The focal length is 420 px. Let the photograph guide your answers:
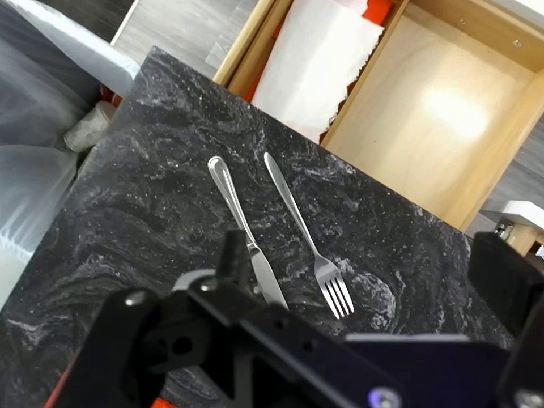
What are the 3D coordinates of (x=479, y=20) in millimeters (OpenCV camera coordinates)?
(272, -241, 540)

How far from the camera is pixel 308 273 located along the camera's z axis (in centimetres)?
46.7

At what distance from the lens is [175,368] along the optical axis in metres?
0.116

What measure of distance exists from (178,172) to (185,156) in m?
0.021

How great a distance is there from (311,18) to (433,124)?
0.230 metres

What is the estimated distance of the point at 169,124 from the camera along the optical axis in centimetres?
48.2

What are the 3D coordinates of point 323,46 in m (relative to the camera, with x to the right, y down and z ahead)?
(0.073, -0.223, 0.590)

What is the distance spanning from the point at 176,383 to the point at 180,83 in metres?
0.351

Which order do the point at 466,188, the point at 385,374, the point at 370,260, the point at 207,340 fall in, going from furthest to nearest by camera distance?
1. the point at 466,188
2. the point at 370,260
3. the point at 207,340
4. the point at 385,374

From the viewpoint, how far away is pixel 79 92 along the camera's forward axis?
1.045m

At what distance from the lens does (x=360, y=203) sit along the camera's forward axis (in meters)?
0.459

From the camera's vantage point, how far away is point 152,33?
4.501ft

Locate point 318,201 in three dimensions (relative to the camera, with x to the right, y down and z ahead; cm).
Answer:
(5.2, -0.3, 46.4)

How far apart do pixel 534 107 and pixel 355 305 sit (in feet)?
1.102

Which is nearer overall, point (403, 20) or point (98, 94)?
point (403, 20)

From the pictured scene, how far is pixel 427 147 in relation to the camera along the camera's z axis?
59.6 centimetres

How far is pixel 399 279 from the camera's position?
45.6cm

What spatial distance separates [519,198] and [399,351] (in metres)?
1.376

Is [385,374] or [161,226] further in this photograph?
[161,226]

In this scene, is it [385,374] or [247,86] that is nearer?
[385,374]

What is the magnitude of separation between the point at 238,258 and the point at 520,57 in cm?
59.6

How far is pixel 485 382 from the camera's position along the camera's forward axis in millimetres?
83

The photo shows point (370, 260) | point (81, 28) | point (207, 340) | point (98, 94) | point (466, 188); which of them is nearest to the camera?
point (207, 340)
